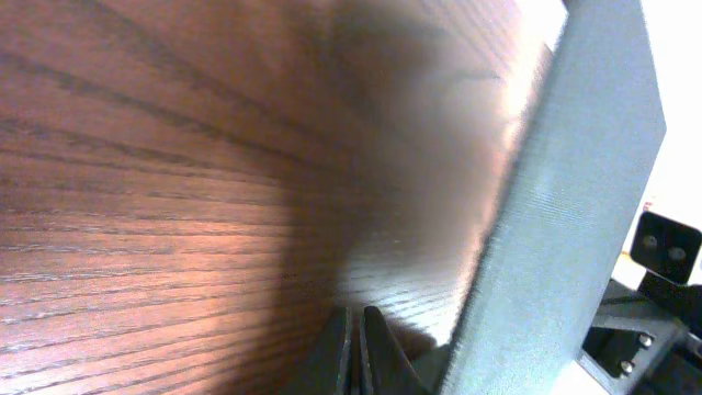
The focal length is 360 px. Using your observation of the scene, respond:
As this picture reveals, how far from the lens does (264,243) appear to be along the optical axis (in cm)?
14.2

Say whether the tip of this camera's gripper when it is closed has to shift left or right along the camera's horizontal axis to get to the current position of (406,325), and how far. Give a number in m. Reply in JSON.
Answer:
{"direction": "right", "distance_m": 0.036}

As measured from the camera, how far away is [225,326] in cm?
13.5

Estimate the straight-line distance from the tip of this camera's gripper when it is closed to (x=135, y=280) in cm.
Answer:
6.8

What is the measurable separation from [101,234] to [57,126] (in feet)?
0.100

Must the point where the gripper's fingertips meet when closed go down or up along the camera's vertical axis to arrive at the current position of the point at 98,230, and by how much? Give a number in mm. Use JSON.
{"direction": "up", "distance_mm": 25}

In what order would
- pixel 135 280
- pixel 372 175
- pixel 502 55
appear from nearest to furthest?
1. pixel 135 280
2. pixel 372 175
3. pixel 502 55

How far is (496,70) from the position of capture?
0.893 ft

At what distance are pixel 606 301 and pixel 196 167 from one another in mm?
263

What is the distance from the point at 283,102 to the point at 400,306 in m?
0.152

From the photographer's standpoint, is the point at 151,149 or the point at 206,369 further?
the point at 206,369

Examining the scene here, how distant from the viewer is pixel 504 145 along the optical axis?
0.311m

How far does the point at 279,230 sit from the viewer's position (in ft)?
0.479

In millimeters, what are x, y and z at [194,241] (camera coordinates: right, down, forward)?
(-54, 15, 120)

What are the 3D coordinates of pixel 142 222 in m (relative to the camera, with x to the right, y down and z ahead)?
(-0.064, 0.007, 0.107)

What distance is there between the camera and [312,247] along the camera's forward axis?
16.2 centimetres

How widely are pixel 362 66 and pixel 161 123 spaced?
0.093m

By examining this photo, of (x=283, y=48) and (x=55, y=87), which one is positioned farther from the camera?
(x=283, y=48)

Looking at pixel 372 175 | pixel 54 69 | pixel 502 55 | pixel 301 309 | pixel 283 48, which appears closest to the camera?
pixel 54 69

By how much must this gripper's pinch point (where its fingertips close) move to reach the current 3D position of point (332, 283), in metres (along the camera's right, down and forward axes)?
(-0.009, 0.009, 0.081)

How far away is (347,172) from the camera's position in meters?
0.170

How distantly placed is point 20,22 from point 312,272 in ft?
0.412

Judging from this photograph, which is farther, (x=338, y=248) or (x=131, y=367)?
(x=338, y=248)

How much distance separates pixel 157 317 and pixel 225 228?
0.036m

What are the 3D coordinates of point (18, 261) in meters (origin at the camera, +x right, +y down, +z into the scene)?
(-0.083, 0.016, 0.088)

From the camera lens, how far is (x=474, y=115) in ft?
0.845

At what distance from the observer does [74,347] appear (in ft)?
0.326
